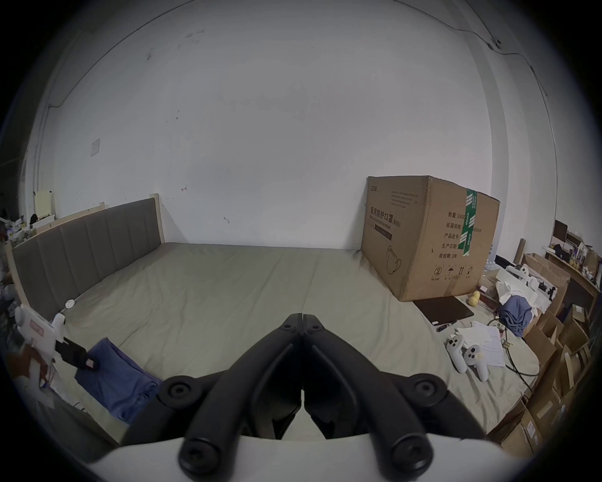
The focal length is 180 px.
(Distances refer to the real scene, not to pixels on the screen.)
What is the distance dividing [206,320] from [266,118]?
112.3 cm

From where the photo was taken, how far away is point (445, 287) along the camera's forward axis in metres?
0.615

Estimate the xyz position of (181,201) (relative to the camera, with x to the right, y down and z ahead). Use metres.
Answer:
(-0.867, -0.289, 1.094)

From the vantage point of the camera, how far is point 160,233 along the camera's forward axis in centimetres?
112.6

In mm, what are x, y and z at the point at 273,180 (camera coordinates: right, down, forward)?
(-168, -382, 1068)

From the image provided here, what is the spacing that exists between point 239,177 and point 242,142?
0.766 feet

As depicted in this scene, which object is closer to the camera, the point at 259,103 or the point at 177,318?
the point at 177,318

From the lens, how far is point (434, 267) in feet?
1.912

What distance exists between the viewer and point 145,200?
3.026 feet

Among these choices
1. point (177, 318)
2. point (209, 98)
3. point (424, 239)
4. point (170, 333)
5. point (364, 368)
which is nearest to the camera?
point (364, 368)

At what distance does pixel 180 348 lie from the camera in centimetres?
36.3

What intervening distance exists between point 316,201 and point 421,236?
2.285 feet

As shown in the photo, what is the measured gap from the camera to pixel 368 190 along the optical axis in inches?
42.34

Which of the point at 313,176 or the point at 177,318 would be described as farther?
the point at 313,176

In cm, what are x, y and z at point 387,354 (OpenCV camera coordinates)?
(24.1, 31.3, 39.4)

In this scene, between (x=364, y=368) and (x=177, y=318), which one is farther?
(x=177, y=318)

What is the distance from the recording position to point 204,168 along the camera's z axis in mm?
1029

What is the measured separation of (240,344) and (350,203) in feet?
3.285

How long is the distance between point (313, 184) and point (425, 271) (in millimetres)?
798

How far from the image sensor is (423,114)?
873 millimetres

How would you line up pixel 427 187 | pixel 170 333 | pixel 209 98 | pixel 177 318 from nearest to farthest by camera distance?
pixel 170 333, pixel 177 318, pixel 427 187, pixel 209 98

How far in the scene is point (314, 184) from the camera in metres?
1.077

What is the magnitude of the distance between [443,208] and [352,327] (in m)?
0.527
